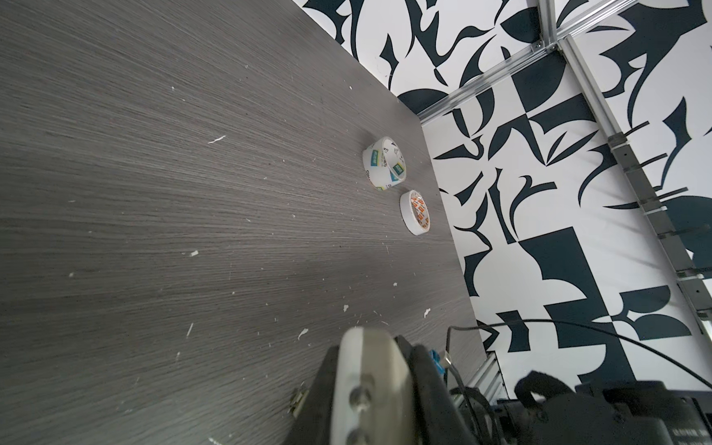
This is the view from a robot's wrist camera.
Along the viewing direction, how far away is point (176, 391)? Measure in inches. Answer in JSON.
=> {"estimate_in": 8.5}
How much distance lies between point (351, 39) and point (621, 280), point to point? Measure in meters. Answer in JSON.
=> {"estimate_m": 0.824}
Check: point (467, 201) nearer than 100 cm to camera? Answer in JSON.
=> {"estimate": true}
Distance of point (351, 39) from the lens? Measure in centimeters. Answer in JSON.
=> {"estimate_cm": 62.9}
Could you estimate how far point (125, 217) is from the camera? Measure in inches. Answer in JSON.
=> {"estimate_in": 8.7}
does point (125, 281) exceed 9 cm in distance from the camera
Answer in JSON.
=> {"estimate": true}
